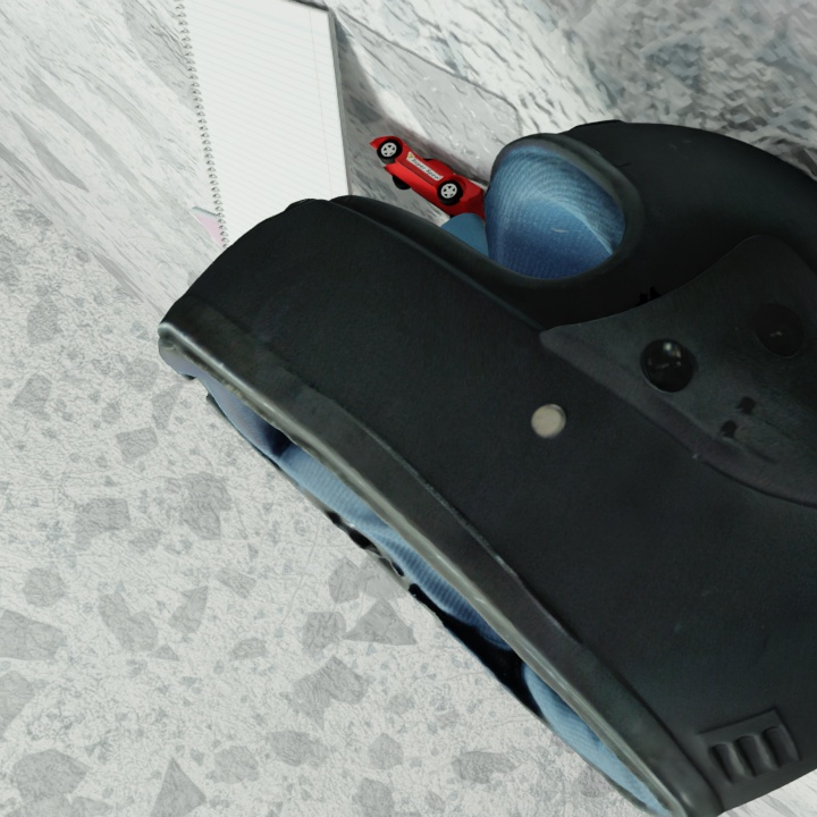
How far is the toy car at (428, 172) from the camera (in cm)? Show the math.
Edge pixels: (370, 144), (483, 208)
Physical size ≈ 8.4 cm
Size in the image = √((483 - 370)² + (208 - 144)²) = 130 px
Focal length ≈ 1040 px
Distance = focal length · physical size / size in the image = 1040 · 8.4 / 130 = 67.2 cm
